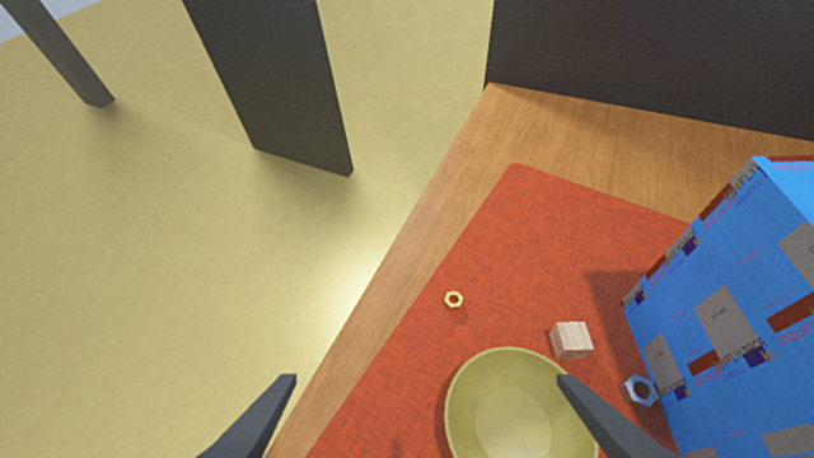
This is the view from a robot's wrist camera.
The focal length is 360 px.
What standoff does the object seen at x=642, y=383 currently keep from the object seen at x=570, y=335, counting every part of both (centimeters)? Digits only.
3.9
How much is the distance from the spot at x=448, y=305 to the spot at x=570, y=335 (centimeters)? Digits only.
13.2
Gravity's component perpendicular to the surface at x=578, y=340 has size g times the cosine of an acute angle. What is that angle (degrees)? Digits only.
0
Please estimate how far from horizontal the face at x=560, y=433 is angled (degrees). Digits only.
36
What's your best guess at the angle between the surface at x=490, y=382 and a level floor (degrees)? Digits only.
36
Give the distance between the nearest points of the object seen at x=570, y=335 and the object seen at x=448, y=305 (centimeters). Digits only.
10.2
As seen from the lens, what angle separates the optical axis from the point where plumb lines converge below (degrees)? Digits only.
38
